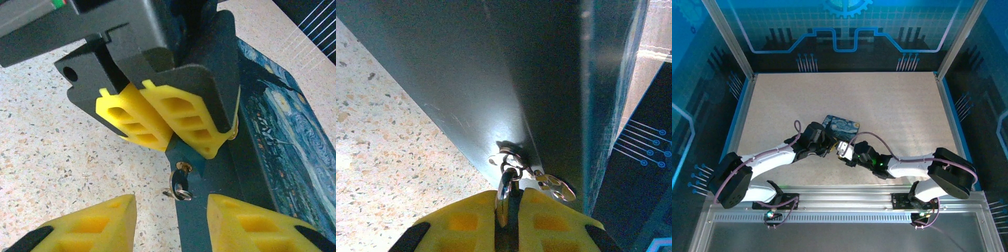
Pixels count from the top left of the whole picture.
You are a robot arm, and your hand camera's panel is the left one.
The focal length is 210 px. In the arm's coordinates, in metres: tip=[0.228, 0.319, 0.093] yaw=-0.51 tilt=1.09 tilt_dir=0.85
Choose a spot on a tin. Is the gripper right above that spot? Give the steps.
Tin: at (273, 131)
Spot straight below the gripper: (172, 204)
Gap right in the picture ≈ 0.062 m
Gap up in the picture ≈ 0.045 m
Picture right, in the arm's axes = (cos(yaw), sin(yaw)) = (cos(-0.51), sin(-0.51)) = (0.873, -0.488)
Picture up, in the arm's axes = (-sin(yaw), cos(yaw)) = (0.488, 0.873)
Move = gap right × picture right + gap up × picture up = 0.062 × (0.873, -0.488) + 0.045 × (0.488, 0.873) = (0.076, 0.009) m
Target = tip + move = (0.228, 0.319) + (0.076, 0.009) = (0.304, 0.328) m
Distance to move = √(0.076² + 0.009²) = 0.077 m
Lined up (within 0.02 m)? 0.077 ≥ 0.02, so no
